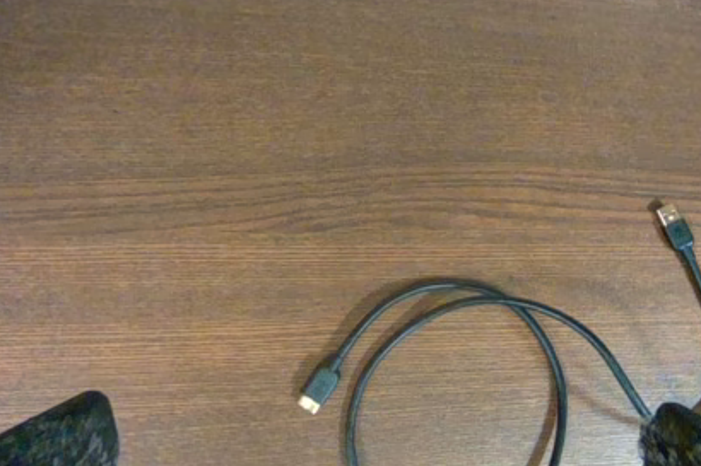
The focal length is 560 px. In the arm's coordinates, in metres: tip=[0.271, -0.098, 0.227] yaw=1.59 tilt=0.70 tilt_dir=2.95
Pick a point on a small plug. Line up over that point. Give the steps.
Small plug: pixel (320, 384)
Where the gripper would land: (319, 379)
Gap right in the image ≈ 0.001 m
Gap up in the image ≈ -0.003 m
Image right, in the arm's axes = (cos(yaw), sin(yaw)) = (cos(1.59), sin(1.59)) = (-0.019, 1.000)
Image up, in the arm's axes = (-sin(yaw), cos(yaw)) = (-1.000, -0.019)
Move = gap right × image right + gap up × image up = 0.001 × (-0.019, 1.000) + (-0.003) × (-1.000, -0.019) = (0.003, 0.001) m
Goal = tip + move = (0.271, -0.098) + (0.003, 0.001) = (0.274, -0.097) m
Length of the move = √(0.003² + 0.001²) = 0.003 m
Lined up to begin with (within 0.02 m)? 0.003 < 0.02, so yes
